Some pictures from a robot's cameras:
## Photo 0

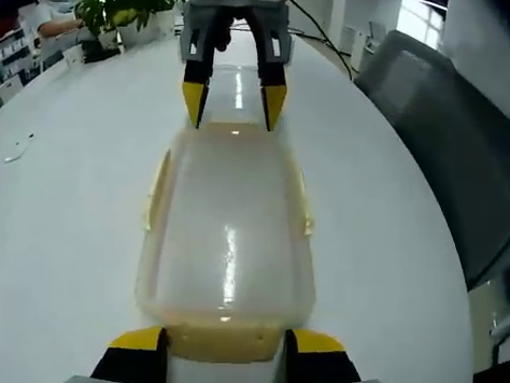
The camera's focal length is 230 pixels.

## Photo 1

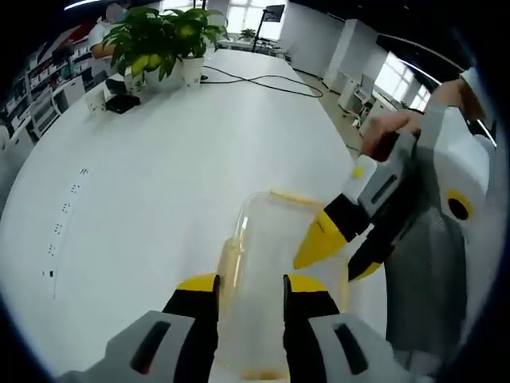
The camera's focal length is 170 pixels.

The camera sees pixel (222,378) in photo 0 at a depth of 0.094 meters.
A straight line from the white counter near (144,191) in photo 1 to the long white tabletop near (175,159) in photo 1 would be 0.078 meters long.
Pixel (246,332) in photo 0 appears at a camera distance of 0.104 meters.
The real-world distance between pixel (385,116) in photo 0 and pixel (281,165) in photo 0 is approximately 0.333 meters.
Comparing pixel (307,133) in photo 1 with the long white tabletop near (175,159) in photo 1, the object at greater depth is pixel (307,133) in photo 1.
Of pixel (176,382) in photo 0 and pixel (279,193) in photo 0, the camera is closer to pixel (176,382) in photo 0.
